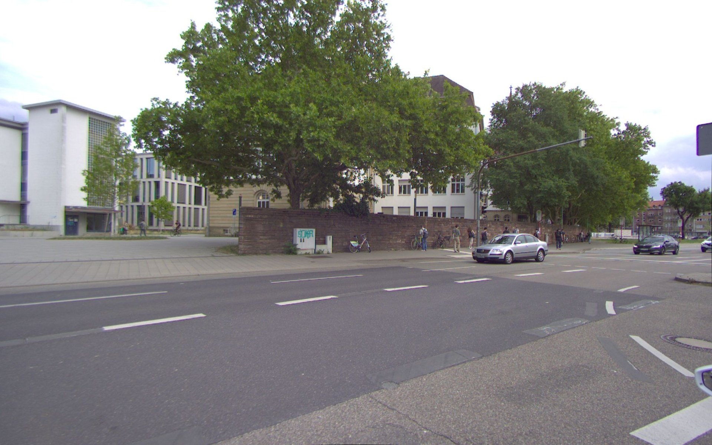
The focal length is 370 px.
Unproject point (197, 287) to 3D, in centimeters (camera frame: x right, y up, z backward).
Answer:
(-383, -142, -866)

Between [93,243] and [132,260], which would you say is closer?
[132,260]

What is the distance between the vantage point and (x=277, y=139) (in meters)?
15.8

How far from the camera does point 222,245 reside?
20.0 meters

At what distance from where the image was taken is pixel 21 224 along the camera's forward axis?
34.0 meters

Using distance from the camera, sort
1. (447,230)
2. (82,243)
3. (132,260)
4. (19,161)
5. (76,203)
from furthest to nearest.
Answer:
(19,161) → (76,203) → (447,230) → (82,243) → (132,260)

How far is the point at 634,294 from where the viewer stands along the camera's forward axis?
784 cm

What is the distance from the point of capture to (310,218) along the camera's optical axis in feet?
67.1

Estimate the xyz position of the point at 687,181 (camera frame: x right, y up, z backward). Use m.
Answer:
(62.32, 7.86, -69.22)

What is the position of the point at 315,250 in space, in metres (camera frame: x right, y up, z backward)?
(-2.33, -1.28, -19.43)

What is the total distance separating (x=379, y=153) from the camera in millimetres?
16272

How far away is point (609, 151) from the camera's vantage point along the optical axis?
4217 cm

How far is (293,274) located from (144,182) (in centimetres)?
6110

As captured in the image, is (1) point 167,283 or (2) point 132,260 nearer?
(1) point 167,283

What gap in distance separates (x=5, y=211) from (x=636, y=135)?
219ft

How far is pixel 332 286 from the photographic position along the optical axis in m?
8.84

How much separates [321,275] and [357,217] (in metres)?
11.8

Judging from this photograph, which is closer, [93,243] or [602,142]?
[93,243]

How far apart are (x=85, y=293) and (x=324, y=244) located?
13258 millimetres

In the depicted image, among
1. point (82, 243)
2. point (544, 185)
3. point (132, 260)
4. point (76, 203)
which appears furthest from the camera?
point (76, 203)

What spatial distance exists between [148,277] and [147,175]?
59.2m

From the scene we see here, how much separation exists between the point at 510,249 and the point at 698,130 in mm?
7949

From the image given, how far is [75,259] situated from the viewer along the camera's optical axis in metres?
13.2
